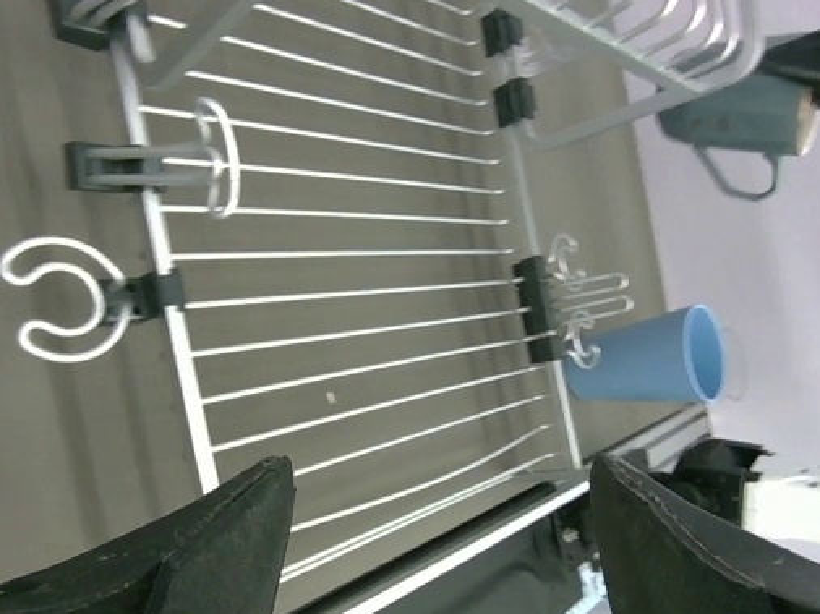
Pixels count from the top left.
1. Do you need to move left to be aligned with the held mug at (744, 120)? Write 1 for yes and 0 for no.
0
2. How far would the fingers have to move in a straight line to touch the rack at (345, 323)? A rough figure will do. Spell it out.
two hundred ninety-two millimetres
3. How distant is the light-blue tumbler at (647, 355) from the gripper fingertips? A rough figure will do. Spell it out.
four hundred forty-five millimetres
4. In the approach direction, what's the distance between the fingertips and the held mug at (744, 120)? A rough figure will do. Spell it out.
three hundred sixty-six millimetres
